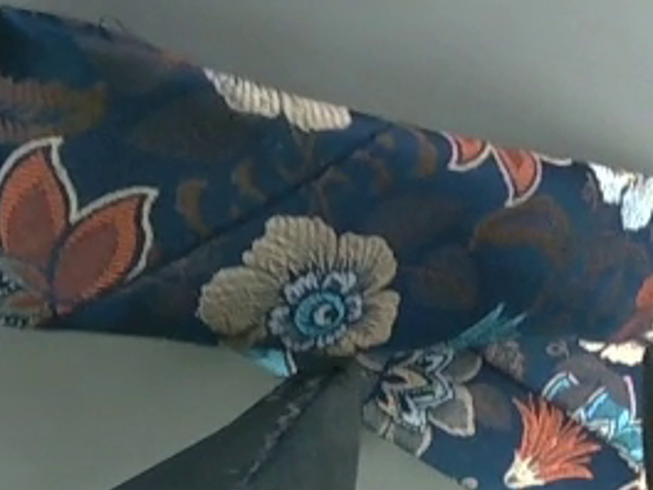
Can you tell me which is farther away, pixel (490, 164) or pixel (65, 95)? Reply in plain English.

The more distant is pixel (490, 164).

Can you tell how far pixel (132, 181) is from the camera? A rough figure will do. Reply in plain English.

5 inches.

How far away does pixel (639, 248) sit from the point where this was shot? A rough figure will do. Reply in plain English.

The camera is 6 inches from pixel (639, 248).

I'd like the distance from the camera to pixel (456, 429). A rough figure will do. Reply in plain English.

Maybe 7 inches.

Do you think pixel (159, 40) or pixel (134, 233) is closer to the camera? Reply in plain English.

Pixel (134, 233) is closer.

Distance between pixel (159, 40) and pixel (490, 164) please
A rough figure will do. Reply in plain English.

Estimated: 2 inches.

